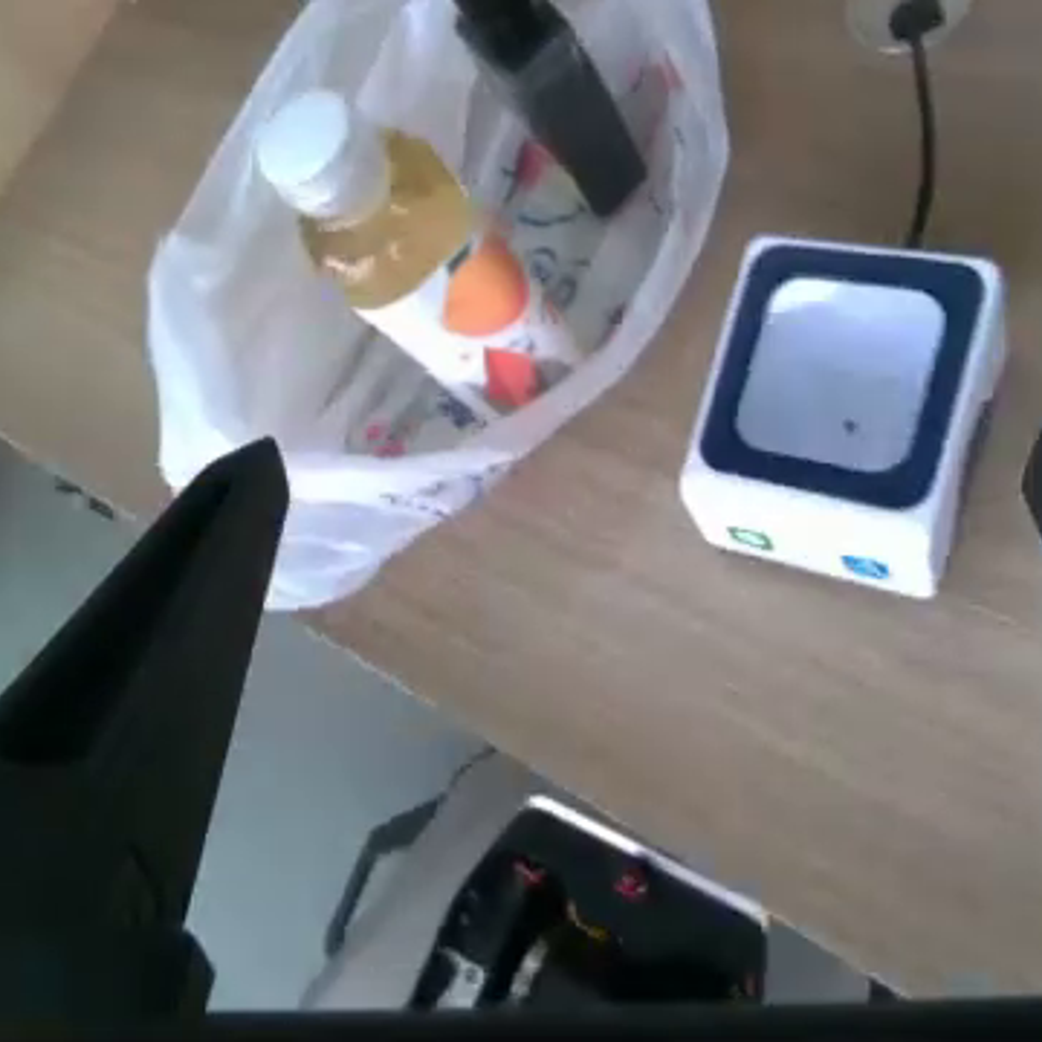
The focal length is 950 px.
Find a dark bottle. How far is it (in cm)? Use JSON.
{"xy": [534, 76], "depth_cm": 39.2}
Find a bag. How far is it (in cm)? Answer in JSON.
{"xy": [276, 366], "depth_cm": 48.3}
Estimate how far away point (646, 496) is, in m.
0.418
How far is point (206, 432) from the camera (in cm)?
39.2
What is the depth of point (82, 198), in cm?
65.7
